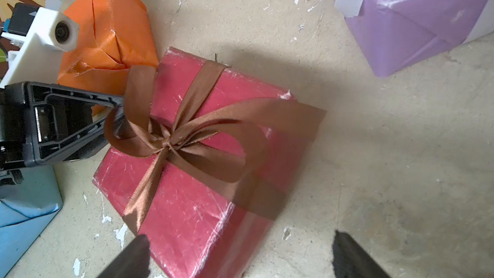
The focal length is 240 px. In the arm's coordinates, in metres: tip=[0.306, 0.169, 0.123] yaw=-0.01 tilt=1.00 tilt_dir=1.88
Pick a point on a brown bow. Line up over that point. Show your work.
Brown bow: pixel (174, 139)
Going straight down, the gripper lands at: (302, 244)
Offset right in the image ≈ -0.063 m
Offset up in the image ≈ 0.060 m
Image right, in the arm's axes = (cos(yaw), sin(yaw)) = (cos(-0.01), sin(-0.01)) = (1.000, -0.010)
Image up, in the arm's axes = (-sin(yaw), cos(yaw)) = (0.010, 1.000)
Move = offset right × image right + offset up × image up = -0.063 × (1.000, -0.010) + 0.060 × (0.010, 1.000) = (-0.062, 0.061) m
Goal = tip + move = (0.306, 0.169) + (-0.062, 0.061) = (0.244, 0.230) m
Distance to move = √((-0.062)² + 0.061²) = 0.087 m
Lined up already (within 0.02 m)? 0.087 ≥ 0.02, so no
